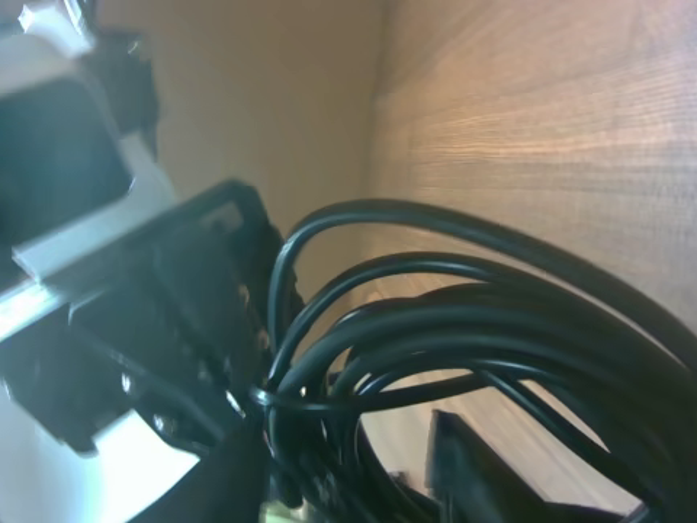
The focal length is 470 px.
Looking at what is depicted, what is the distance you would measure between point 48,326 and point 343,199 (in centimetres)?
74.3

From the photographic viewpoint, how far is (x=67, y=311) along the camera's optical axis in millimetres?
131

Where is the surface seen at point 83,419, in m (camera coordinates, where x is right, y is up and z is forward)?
(-0.086, -0.051, 0.153)

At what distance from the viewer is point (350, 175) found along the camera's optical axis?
2.793 ft

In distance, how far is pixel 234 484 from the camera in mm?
66

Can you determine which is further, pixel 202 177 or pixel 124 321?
pixel 202 177

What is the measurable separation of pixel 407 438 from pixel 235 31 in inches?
26.74

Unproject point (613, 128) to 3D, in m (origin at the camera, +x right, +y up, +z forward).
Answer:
(0.142, 0.071, 0.248)

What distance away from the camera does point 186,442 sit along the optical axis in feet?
0.473

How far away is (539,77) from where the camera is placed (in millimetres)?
323

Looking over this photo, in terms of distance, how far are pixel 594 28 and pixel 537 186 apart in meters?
0.098

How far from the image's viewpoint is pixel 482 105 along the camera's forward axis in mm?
407

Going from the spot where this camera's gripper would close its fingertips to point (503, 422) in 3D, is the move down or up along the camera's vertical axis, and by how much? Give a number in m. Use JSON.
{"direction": "down", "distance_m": 0.080}

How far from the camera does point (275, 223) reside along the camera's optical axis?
842mm

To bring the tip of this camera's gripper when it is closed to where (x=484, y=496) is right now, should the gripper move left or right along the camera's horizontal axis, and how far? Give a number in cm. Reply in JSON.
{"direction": "right", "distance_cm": 1.7}

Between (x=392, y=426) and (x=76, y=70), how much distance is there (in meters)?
0.543

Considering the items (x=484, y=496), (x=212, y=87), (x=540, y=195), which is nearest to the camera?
(x=484, y=496)

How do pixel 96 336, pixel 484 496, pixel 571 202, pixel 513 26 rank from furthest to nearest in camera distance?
1. pixel 513 26
2. pixel 571 202
3. pixel 96 336
4. pixel 484 496

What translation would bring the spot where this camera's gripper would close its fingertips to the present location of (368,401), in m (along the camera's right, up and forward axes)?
(0.003, 0.003, 0.012)

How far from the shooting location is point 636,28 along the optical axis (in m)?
0.237

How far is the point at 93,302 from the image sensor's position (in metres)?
0.128

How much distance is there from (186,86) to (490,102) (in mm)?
571

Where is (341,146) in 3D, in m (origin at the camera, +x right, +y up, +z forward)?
(-0.011, 0.206, 0.840)

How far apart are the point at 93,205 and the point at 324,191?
72.3cm

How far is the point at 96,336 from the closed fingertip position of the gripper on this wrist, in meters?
0.076

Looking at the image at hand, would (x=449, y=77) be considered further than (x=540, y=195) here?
Yes

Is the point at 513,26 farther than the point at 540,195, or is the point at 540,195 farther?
the point at 513,26
